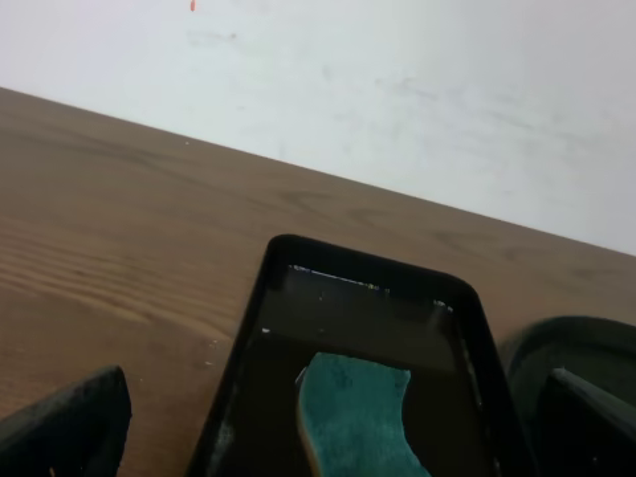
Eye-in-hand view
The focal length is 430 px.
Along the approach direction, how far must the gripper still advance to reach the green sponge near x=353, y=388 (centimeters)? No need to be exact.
That'd be 13 cm.
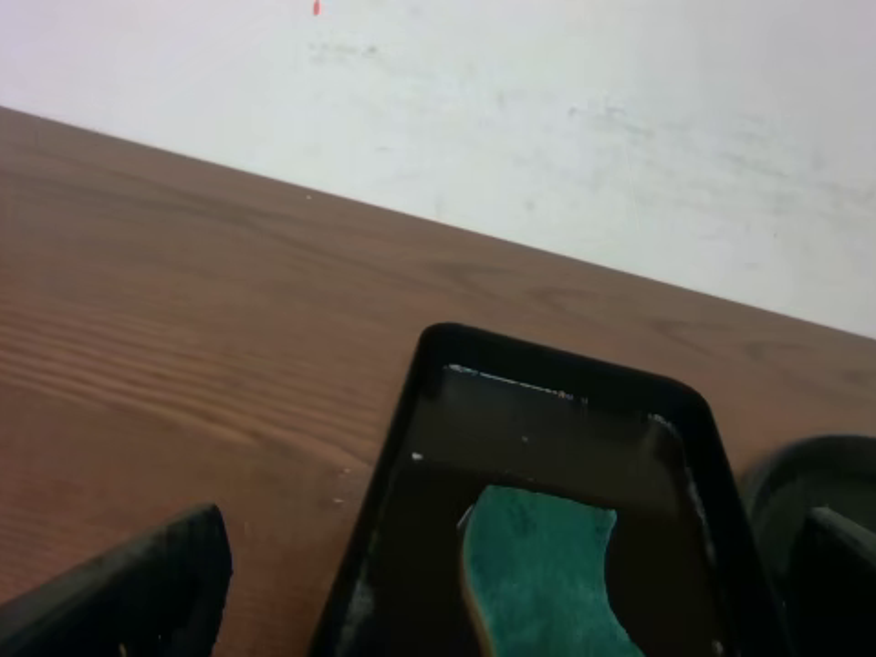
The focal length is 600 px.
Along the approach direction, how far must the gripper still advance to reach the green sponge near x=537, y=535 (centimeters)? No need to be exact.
That'd be 13 cm.
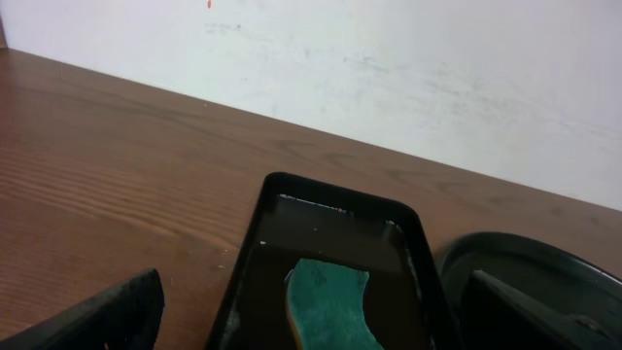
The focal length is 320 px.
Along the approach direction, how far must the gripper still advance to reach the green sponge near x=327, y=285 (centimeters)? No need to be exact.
That'd be 13 cm.
